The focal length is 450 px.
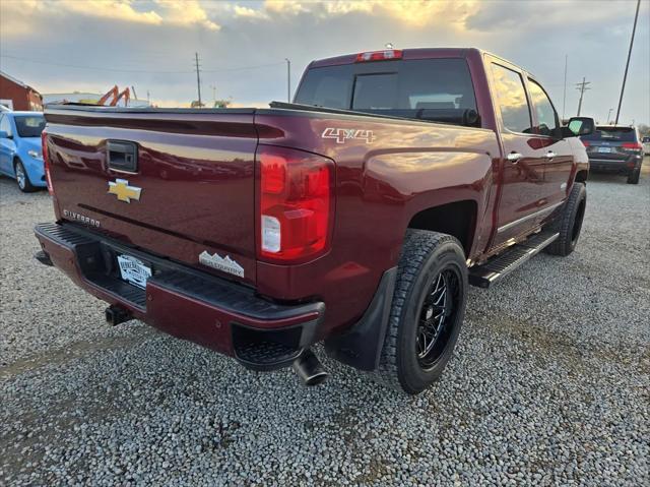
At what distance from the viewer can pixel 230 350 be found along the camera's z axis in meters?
1.75

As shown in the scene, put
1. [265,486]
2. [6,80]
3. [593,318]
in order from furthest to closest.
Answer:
[6,80], [593,318], [265,486]

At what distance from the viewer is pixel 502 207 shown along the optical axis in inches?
125

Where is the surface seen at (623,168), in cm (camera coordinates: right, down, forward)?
(847, -214, 1266)

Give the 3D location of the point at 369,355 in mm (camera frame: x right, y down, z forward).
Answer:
(209, 529, 2111)

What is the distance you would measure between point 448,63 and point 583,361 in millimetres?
2223

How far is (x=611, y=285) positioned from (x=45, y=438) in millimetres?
4855

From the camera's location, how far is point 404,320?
2188 mm

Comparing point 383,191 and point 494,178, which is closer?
point 383,191

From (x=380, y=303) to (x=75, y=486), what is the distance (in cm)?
150

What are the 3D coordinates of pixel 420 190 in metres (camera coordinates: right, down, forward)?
(0.47, -0.26, 2.17)

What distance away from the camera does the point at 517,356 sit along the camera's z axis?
2992 mm

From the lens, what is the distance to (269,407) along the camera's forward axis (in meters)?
2.39

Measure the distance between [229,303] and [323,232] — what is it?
18.3 inches

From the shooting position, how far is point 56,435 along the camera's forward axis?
84.0 inches

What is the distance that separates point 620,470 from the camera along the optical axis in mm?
2020

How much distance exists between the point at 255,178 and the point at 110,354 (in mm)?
1894

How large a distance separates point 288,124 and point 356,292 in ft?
2.55

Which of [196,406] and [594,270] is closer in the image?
[196,406]

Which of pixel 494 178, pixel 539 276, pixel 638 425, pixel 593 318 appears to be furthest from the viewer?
pixel 539 276

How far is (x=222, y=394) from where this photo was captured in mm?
2479

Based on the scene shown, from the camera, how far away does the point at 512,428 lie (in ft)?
7.47

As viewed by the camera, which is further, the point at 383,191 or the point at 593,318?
the point at 593,318
